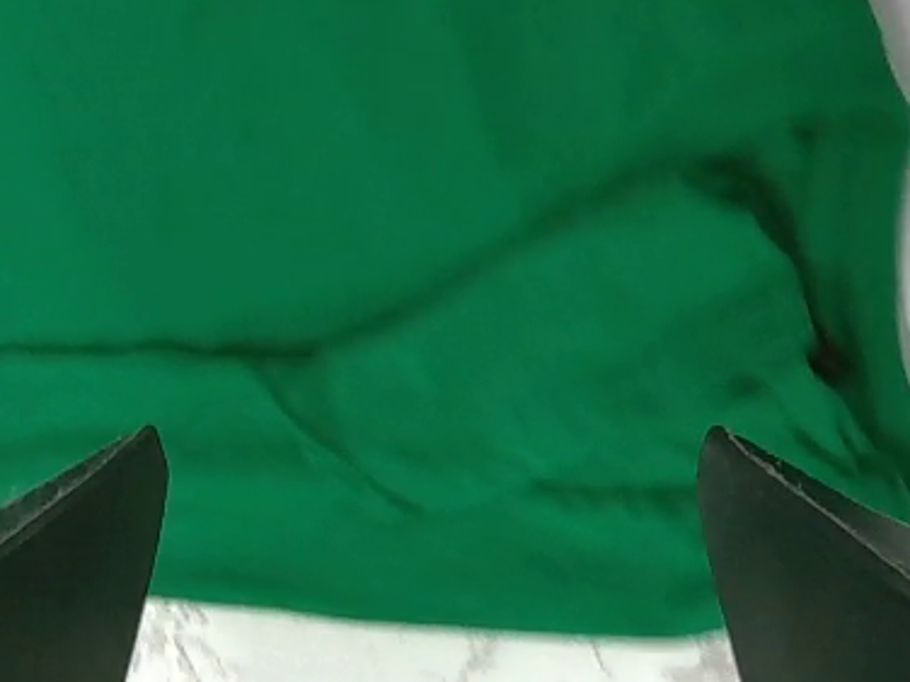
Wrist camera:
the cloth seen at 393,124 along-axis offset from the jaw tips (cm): 16.2
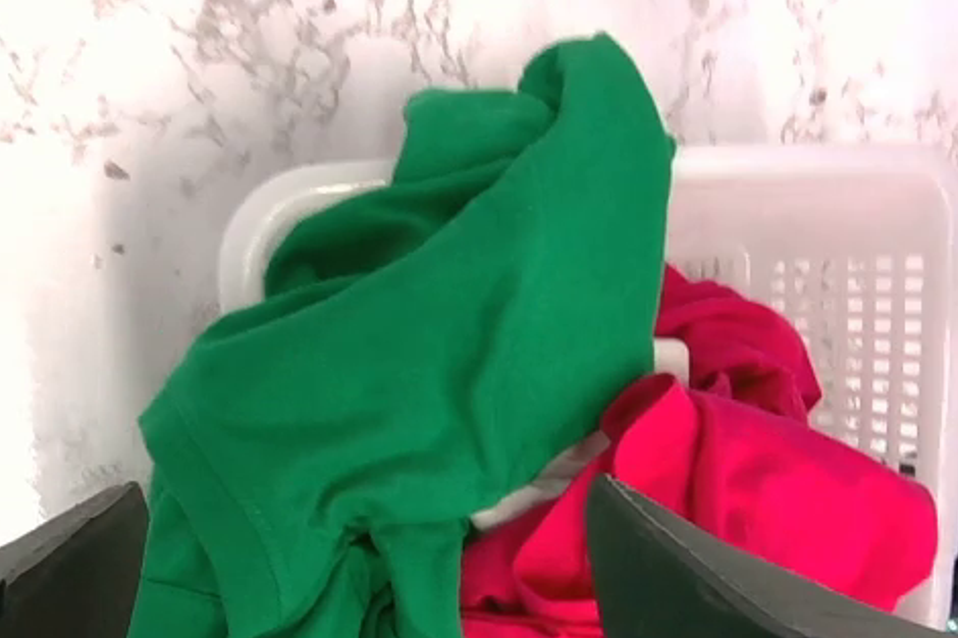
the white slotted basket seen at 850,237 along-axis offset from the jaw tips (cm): 24.0
